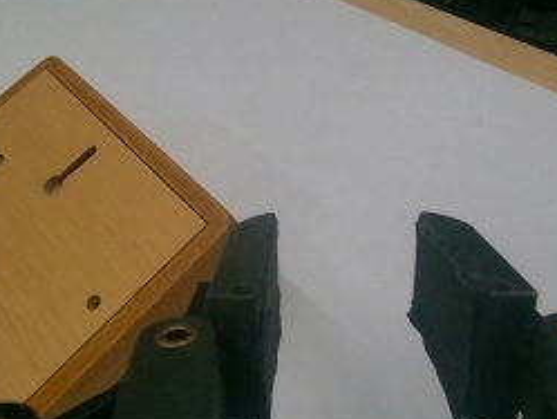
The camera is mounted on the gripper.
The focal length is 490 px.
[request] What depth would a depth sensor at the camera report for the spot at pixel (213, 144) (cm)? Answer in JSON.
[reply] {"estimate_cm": 31.7}
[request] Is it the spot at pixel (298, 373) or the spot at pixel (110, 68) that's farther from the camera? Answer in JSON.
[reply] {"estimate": "spot at pixel (110, 68)"}
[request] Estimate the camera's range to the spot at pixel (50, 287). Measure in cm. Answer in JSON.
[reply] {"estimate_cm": 19.8}
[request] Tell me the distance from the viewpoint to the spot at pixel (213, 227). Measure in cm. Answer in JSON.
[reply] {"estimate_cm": 18.6}
